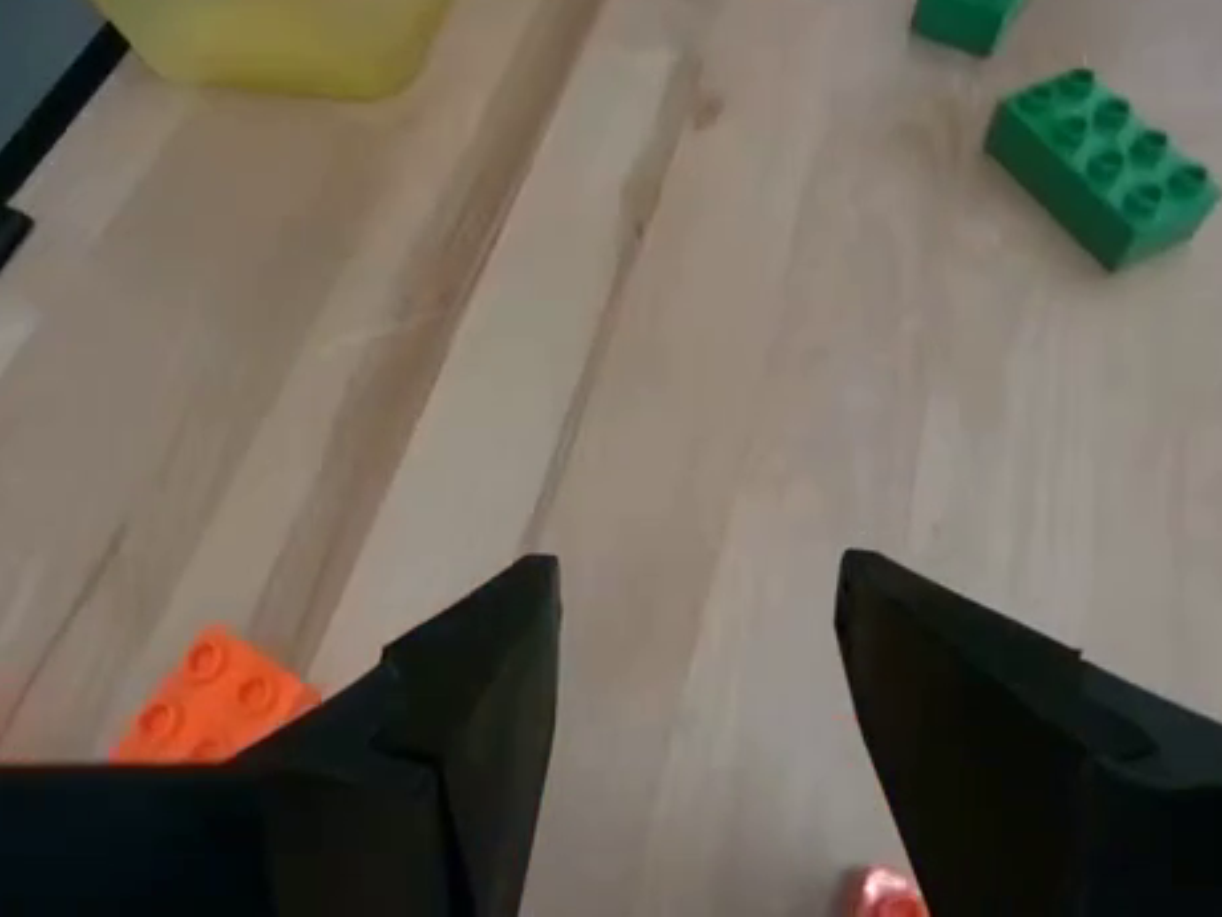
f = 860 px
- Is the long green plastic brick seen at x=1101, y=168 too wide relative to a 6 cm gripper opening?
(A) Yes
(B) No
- B
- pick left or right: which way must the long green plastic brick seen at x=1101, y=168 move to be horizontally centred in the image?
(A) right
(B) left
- B
